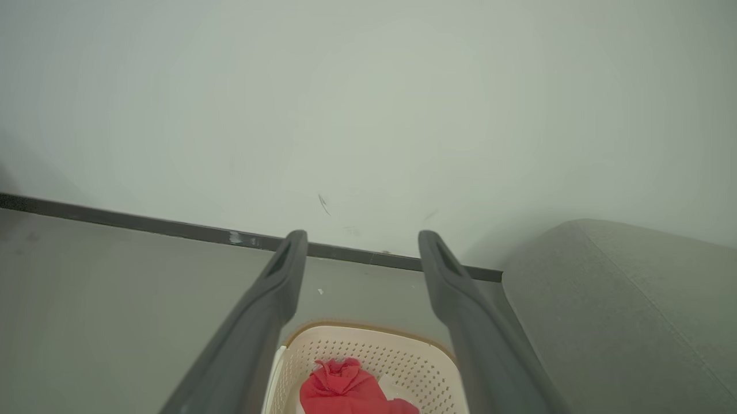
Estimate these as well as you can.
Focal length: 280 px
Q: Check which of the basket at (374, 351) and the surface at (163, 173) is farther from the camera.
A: surface at (163, 173)
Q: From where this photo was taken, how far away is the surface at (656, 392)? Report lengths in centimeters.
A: 34
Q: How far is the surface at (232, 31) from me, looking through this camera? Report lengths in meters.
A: 0.45
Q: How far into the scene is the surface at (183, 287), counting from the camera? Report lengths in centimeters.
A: 58
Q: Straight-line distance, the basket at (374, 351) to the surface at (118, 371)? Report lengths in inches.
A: 16
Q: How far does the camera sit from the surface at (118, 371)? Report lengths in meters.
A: 0.43
